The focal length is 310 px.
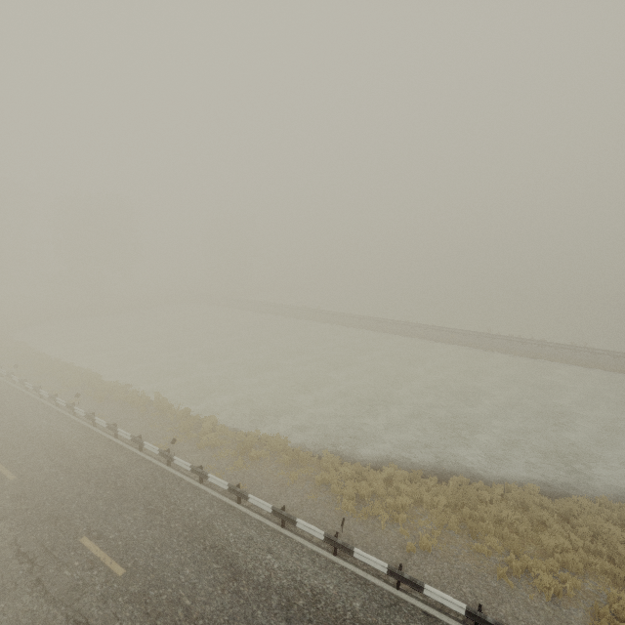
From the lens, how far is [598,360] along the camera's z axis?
2884cm

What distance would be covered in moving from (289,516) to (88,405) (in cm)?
1537

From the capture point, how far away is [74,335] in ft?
113

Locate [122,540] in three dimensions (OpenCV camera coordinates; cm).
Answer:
(-611, 734, 1005)

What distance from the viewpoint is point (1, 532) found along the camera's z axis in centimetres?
1021

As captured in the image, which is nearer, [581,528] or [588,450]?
[581,528]

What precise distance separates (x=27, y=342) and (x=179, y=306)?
71.3 ft

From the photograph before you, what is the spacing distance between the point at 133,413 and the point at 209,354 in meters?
12.0

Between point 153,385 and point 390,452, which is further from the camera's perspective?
point 153,385

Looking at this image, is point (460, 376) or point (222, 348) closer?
point (460, 376)

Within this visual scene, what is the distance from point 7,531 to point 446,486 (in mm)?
15599

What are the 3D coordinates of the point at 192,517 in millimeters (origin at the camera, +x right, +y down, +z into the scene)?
(-4238, 7248, 11070)

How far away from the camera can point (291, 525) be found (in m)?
11.1

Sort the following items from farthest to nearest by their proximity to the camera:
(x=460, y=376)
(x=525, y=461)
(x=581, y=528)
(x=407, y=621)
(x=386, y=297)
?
(x=386, y=297) → (x=460, y=376) → (x=525, y=461) → (x=581, y=528) → (x=407, y=621)

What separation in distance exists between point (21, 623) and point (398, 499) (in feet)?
37.3

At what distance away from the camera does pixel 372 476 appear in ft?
43.3

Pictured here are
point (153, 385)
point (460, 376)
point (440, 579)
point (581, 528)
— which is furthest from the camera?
point (460, 376)

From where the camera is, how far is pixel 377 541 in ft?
34.8
